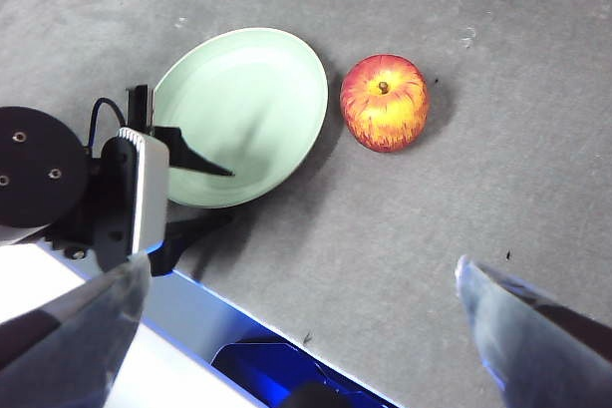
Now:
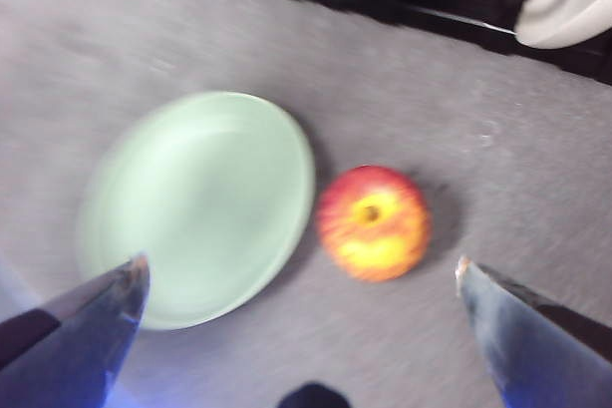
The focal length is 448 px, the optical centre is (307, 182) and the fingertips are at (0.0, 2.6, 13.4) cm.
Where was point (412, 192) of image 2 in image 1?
[413, 68]
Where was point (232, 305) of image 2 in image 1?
[271, 185]
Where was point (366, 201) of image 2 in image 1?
[377, 78]
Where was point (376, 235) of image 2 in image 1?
[387, 101]
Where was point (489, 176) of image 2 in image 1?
[472, 67]
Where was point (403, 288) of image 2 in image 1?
[411, 157]
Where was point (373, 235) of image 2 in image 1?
[385, 101]
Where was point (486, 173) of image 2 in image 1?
[469, 65]
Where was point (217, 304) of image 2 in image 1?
[255, 186]
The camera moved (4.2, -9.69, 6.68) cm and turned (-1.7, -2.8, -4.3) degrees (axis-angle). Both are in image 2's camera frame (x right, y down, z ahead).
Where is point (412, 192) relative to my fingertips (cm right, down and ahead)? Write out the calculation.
In image 1: (413, 68)
Lens distortion: small
Without the rotation = (413, 68) rotated by (1.7, 2.8, 4.3) degrees = (446, 61)
Shift in y = 61 - 192 = -131 px
Pixels from centre = 61 - 182 = -121 px
Depth = (focal length · move down - pixels from centre · move ahead) / shift = (448 · (-9.69) - (-121) · 6.68) / (-131) = (-4341.12 - (-808.28)) / (-131) = -3532.84 / (-131) = 27.0 cm
Right of the camera = (x - centre x) · depth / focal length = (412 - 307) · 27.0 / 448 = 6.3 cm
Down from the camera = (y - centre y) · depth / focal length = (192 - 182) · 27.0 / 448 = 0.6 cm
Offset = (right, down, depth) - fingertips = (6.3, 0.6, 27.0) - (0.0, 2.6, 13.4) = (6.3, -2.0, 13.6) cm
Would closing now pinch that exact spot? no
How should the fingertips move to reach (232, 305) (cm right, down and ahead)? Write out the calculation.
In image 1: (271, 185)
Lens distortion: small
Without the rotation = (271, 185) rotated by (1.7, 2.8, 4.3) degrees = (293, 170)
Shift in y = 170 - 305 = -135 px
Pixels from centre = 170 - 182 = -12 px
Depth = (focal length · move down - pixels from centre · move ahead) / shift = (448 · (-9.69) - (-12) · 6.68) / (-135) = (-4341.12 - (-80.16)) / (-135) = -4260.96 / (-135) = 31.6 cm
Right of the camera = (x - centre x) · depth / focal length = (232 - 307) · 31.6 / 448 = -5.3 cm
Down from the camera = (y - centre y) · depth / focal length = (305 - 182) · 31.6 / 448 = 8.7 cm
Offset = (right, down, depth) - fingertips = (-5.3, 8.7, 31.6) - (0.0, 2.6, 13.4) = (-5.3, 6.1, 18.2) cm
Would closing now pinch that exact spot? no
